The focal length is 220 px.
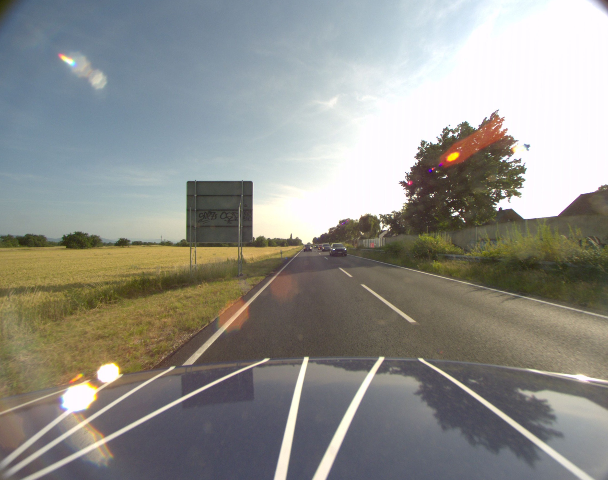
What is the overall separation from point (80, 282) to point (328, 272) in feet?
40.2

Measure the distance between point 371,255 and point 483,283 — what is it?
16402mm

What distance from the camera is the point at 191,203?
38.2 ft

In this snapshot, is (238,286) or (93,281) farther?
(93,281)

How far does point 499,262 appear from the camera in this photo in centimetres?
945

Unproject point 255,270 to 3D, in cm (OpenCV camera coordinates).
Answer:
(-333, 207, 1526)

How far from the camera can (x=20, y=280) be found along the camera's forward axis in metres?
12.0

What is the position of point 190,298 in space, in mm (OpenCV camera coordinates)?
(-3725, 1940, 7327)

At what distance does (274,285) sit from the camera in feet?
29.7

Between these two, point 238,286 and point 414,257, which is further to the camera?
point 414,257

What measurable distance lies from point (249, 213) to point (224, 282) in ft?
12.4

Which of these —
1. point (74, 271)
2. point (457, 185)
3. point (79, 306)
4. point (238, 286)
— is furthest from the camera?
point (457, 185)

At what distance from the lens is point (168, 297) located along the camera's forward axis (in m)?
8.30

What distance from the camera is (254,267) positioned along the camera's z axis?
16.3 metres

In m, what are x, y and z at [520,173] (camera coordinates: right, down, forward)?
(33.00, -10.14, 33.81)

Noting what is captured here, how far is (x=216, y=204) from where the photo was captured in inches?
467

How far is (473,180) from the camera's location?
2940cm

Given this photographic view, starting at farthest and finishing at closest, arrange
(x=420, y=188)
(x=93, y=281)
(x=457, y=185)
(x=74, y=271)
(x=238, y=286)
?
(x=420, y=188) > (x=457, y=185) > (x=74, y=271) > (x=93, y=281) > (x=238, y=286)

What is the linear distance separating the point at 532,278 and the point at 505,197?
31.5 meters

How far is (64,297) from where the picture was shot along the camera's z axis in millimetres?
7550

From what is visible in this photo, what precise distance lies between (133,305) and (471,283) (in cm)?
1255

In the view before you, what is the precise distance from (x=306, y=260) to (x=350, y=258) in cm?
471

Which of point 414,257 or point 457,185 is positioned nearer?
point 414,257
